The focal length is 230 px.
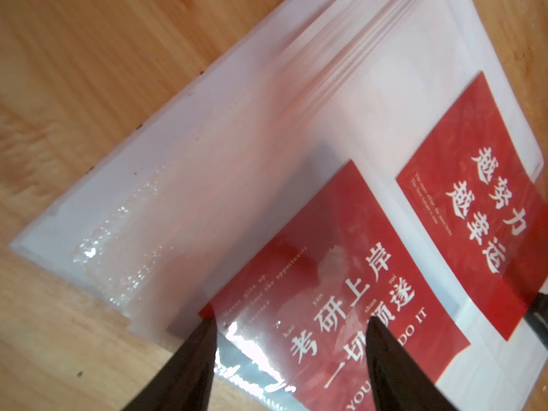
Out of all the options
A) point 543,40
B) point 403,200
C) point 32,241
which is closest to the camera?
point 32,241

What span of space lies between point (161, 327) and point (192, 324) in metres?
0.01

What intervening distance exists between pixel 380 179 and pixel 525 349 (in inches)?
9.68

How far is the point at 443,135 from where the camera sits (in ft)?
0.45

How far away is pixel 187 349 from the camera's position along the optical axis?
79 millimetres

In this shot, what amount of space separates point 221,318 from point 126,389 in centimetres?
5.0

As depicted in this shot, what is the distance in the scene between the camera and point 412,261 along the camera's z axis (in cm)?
13.3

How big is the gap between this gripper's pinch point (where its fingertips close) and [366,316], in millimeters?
57

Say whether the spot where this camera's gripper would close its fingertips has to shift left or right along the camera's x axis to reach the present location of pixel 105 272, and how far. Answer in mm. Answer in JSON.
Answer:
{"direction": "left", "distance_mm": 76}

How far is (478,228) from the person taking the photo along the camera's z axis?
0.15 metres

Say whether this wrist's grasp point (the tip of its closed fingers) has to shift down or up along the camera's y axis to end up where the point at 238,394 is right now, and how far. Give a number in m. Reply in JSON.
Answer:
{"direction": "down", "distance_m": 0.045}

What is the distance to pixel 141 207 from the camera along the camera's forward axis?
10.1 centimetres

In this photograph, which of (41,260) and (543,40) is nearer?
(41,260)

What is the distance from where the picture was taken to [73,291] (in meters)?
0.10

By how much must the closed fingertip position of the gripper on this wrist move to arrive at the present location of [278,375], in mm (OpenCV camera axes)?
(-4, 31, 21)

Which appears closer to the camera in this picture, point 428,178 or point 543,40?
point 428,178

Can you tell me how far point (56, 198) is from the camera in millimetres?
93

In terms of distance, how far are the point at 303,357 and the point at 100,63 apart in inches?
6.00

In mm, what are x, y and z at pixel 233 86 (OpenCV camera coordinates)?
(-19, -52, 108)

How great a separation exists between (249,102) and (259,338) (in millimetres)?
107

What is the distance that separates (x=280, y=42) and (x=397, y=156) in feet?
0.28

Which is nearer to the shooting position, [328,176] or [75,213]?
[75,213]

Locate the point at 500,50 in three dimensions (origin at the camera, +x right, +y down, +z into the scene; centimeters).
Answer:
(17.4, -11.1, 16.3)

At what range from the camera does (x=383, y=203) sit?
127 mm

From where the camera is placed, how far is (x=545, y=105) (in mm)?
193

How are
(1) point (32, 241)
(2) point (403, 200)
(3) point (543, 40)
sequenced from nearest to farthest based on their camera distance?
(1) point (32, 241) → (2) point (403, 200) → (3) point (543, 40)

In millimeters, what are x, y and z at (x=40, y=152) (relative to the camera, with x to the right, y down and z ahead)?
(-86, -18, 90)
